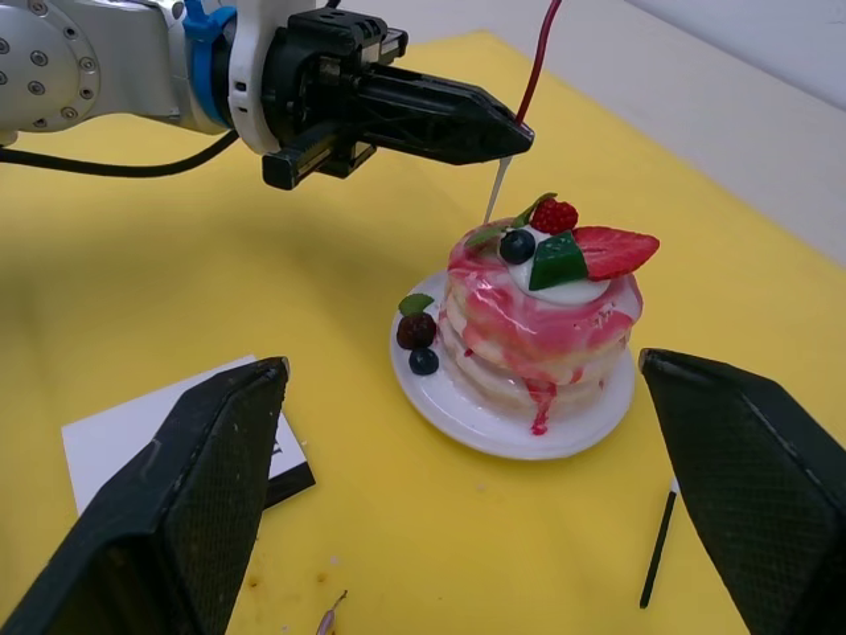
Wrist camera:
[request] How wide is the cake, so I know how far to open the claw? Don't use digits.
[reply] eight centimetres
